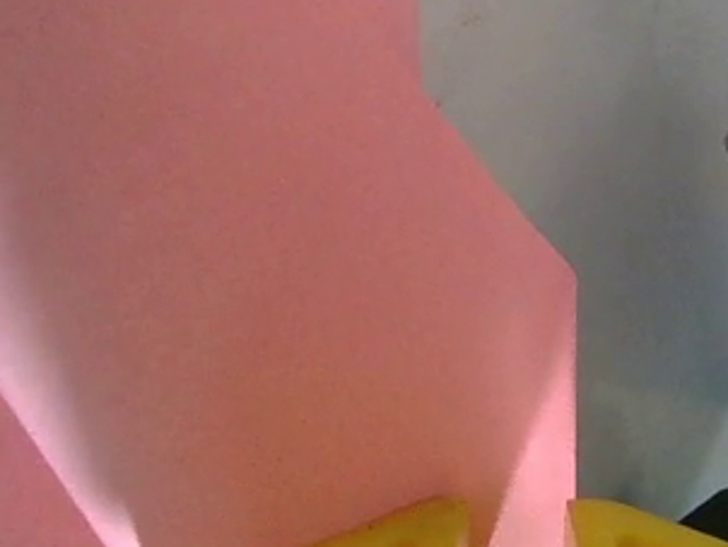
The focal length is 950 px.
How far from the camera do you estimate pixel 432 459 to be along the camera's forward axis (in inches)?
4.70

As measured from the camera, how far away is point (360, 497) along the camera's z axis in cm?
11.2

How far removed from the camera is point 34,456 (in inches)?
3.40

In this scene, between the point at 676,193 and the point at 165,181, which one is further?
the point at 676,193

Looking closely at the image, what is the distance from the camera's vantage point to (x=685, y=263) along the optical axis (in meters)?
0.166

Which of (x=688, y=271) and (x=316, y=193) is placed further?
(x=688, y=271)

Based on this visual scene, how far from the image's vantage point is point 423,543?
83 mm

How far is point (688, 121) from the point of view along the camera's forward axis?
16.1 centimetres

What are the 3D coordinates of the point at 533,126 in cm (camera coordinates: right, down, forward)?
(2.4, -2.0, 12.9)

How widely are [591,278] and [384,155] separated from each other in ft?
0.163

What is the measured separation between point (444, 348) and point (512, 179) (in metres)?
0.025

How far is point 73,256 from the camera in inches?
3.35

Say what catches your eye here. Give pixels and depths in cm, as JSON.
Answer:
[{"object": "paper", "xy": [90, 102], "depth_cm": 8.4}]

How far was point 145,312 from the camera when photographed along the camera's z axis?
90 mm

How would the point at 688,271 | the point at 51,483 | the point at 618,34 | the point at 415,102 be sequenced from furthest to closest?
the point at 688,271
the point at 618,34
the point at 415,102
the point at 51,483

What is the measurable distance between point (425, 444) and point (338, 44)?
0.163 feet

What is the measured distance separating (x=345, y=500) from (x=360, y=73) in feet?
0.157

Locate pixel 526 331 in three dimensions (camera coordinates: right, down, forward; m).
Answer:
(0.023, 0.008, 0.131)
